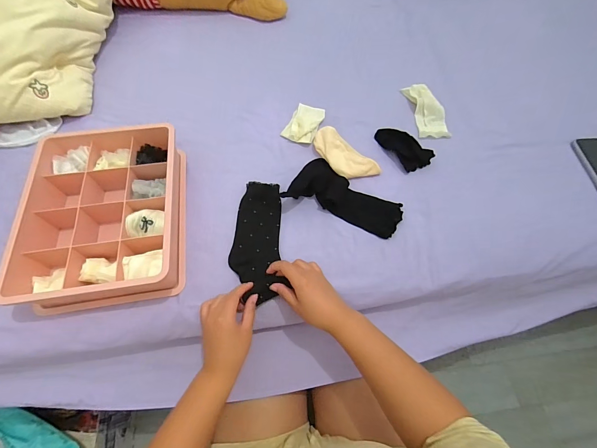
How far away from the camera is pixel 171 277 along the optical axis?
482mm

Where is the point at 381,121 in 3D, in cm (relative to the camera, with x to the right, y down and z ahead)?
(18.1, -22.3, 65.2)

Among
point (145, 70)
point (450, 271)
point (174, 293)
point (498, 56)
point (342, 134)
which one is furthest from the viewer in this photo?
point (498, 56)

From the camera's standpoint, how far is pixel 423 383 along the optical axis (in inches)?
15.11

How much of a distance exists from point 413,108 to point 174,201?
543 millimetres

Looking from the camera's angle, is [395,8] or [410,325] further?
[395,8]

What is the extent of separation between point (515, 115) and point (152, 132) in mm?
800

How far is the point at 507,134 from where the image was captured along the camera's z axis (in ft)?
2.17

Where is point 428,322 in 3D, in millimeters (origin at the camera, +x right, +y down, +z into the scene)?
(246, 186, 565)

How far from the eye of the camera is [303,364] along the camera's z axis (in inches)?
19.75

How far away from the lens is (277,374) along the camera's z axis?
498 mm

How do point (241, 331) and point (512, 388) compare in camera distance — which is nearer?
point (241, 331)

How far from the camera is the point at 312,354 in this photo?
52.3 centimetres

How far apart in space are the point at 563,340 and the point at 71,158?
4.377 ft

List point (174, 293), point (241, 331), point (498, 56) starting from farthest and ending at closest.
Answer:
point (498, 56) > point (174, 293) > point (241, 331)

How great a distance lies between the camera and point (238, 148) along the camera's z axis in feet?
2.05

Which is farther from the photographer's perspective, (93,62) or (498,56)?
(498,56)

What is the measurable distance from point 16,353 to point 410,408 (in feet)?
1.85

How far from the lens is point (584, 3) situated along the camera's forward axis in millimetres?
940

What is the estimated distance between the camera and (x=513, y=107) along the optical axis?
73.2 cm

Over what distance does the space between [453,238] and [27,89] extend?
0.84m

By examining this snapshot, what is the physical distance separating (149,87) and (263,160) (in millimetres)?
347

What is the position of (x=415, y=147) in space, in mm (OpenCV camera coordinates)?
(238, -156, 609)
